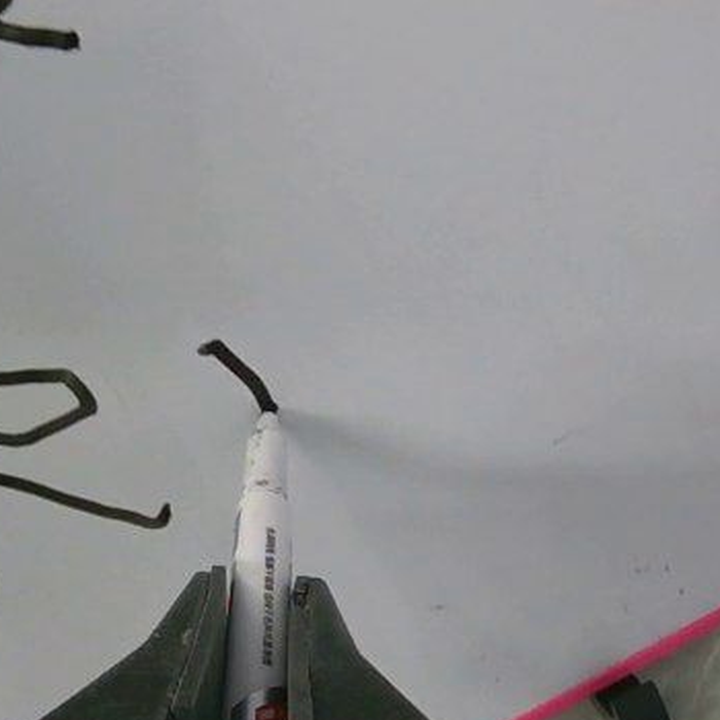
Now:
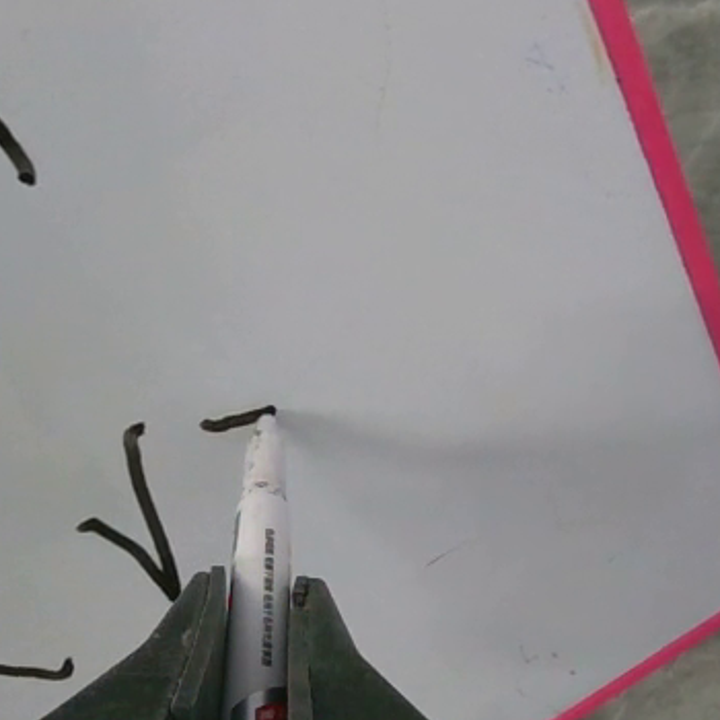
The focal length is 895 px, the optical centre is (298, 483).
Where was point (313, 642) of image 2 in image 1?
on the gripper
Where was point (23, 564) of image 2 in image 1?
[138, 377]
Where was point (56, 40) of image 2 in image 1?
out of view
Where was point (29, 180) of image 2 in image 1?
out of view
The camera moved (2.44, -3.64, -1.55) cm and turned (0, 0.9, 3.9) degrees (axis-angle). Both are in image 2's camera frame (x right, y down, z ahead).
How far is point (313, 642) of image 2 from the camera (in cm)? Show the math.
Same point in image 1: it moves with the camera, so can't triangulate
Depth by eye ~ 10.9 cm
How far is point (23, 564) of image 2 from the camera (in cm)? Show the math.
Same point in image 1: (138, 377)
Lens distortion: small
Without the rotation = (138, 377) rotated by (0, -0.9, -3.9) degrees = (117, 388)
Shift in y = 388 - 564 = -176 px
Pixels from centre = 388 - 483 = -95 px
Depth = (focal length * move down - pixels from centre * move ahead) / shift = (895 * (-3.64) - (-95) * (-1.55)) / (-176) = (-3257.8 - 147.25) / (-176) = -3405.05 / (-176) = 19.3 cm
